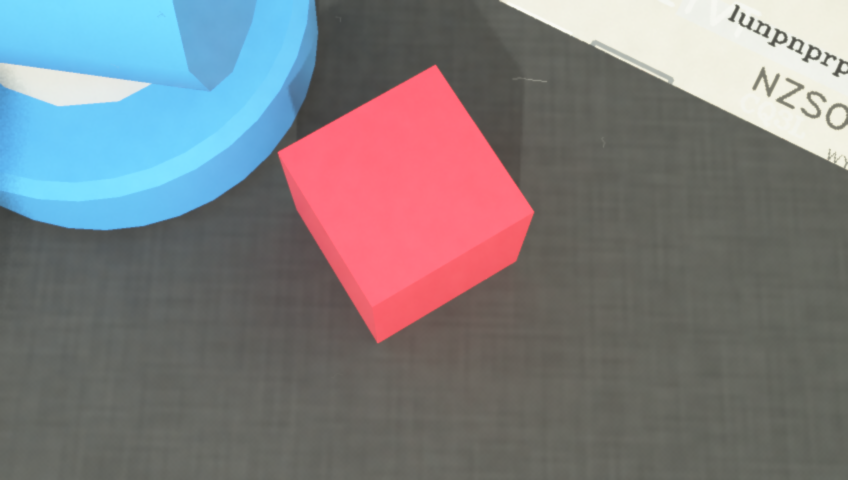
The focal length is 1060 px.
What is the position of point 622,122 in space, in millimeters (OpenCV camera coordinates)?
(62, -37, 332)

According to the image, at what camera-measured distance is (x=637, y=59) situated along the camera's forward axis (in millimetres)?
338

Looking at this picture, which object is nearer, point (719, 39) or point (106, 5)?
point (106, 5)

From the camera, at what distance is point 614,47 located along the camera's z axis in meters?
0.339

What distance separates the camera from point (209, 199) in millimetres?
317

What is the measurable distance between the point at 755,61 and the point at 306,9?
5.64 inches

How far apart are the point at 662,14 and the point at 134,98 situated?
168 millimetres

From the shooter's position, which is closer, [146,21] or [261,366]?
[146,21]

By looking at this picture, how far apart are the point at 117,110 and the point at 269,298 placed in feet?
0.227

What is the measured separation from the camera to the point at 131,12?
215 mm

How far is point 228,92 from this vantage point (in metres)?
0.295

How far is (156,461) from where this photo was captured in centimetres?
30.1

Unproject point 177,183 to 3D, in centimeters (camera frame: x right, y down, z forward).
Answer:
(-6.9, -1.6, 29.6)

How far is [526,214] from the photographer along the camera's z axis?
272 mm

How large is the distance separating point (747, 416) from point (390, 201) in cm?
12.4

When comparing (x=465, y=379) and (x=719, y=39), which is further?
(x=719, y=39)

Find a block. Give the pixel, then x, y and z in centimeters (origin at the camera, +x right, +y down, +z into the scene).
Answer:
(407,202), at (-0.4, -1.0, 27.3)

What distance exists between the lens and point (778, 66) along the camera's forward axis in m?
0.338
